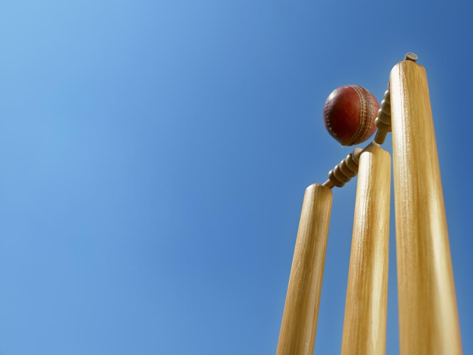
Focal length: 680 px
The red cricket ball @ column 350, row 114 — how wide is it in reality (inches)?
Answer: 2.8
